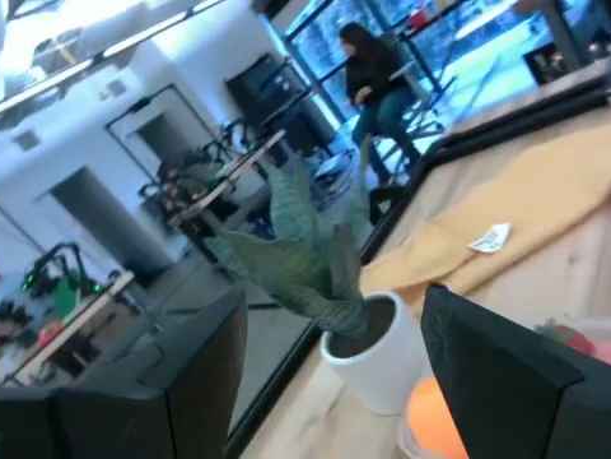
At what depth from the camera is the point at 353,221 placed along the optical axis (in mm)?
361

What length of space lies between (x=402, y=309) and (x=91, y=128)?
473.2cm

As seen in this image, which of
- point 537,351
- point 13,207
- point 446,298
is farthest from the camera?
point 13,207

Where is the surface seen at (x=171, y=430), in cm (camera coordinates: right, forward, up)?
(-2.0, 5.9, -2.9)

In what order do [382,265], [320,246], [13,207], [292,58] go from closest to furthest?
[320,246]
[382,265]
[13,207]
[292,58]

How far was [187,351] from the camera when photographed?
6.9cm

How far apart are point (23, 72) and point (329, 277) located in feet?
15.542

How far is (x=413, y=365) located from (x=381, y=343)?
41 mm

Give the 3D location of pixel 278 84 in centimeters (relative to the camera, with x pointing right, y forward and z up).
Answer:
(-30.7, 458.3, 160.3)

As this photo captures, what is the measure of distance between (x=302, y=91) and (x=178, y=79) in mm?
1398

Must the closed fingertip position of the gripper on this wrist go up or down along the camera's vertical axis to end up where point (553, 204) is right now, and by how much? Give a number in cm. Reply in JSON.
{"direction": "up", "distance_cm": 4.8}

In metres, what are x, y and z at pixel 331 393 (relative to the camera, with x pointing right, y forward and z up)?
(0.029, 0.468, -0.186)

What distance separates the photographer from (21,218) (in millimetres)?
4040

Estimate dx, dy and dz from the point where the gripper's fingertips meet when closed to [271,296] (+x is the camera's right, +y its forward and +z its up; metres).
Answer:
(-0.036, 0.249, -0.038)

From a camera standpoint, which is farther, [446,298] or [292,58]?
[292,58]

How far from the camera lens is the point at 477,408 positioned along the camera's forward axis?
0.261 ft

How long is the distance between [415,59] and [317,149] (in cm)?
137.5

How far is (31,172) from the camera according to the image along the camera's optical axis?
4090 millimetres

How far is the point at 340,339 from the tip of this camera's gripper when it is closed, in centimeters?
31.3

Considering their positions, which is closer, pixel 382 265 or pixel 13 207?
pixel 382 265

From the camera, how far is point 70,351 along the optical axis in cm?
314.3

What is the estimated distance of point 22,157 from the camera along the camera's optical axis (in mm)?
4057

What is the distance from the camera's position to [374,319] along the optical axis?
1.315 feet

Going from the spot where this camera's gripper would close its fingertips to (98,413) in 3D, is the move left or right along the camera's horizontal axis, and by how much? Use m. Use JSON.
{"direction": "left", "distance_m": 0.028}

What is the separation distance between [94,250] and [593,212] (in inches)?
184.70

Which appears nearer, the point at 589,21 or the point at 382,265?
the point at 382,265

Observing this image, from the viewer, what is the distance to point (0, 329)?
10.313 feet
